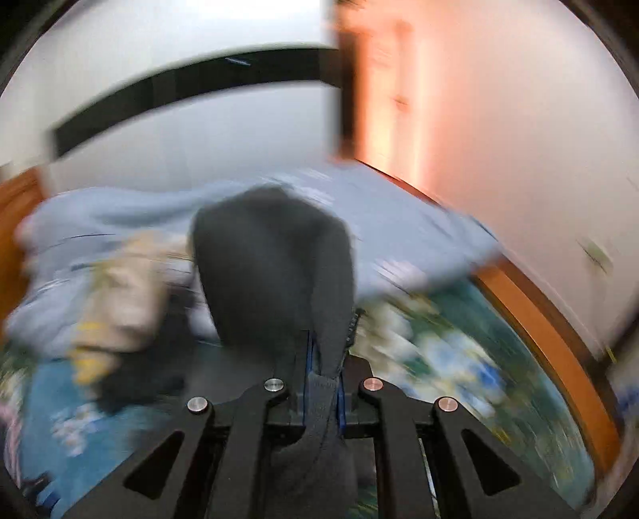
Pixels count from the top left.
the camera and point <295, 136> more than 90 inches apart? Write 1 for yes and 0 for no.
0
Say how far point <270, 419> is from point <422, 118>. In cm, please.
174
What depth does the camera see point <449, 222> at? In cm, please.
69
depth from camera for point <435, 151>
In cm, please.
129
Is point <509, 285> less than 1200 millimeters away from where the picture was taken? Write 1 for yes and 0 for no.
1
